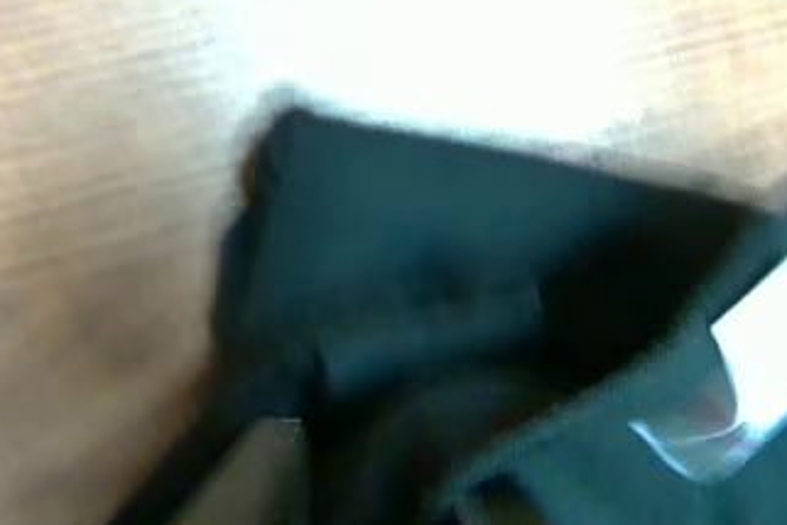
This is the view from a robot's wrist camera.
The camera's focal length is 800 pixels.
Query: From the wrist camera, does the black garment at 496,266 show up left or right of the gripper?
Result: Right
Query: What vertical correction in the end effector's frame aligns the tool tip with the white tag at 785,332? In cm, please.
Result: 3.1 cm down
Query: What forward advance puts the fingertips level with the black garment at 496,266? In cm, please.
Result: 9.5 cm
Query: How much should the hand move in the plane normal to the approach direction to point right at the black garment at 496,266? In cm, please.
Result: 3.0 cm right, 3.3 cm down
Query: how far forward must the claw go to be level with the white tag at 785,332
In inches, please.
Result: 2.6 in
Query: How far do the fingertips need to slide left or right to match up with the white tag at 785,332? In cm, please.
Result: 8.8 cm right
